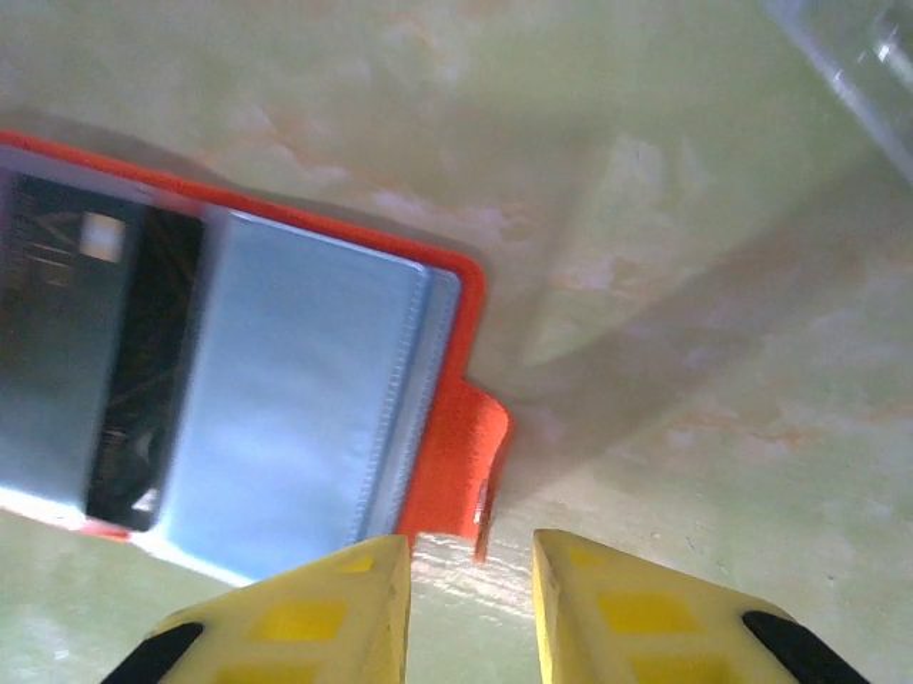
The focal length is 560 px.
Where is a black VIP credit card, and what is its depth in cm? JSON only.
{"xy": [96, 267], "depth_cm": 14.3}
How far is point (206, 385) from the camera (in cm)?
14.3
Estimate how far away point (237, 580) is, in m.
0.149
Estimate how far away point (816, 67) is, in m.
0.125
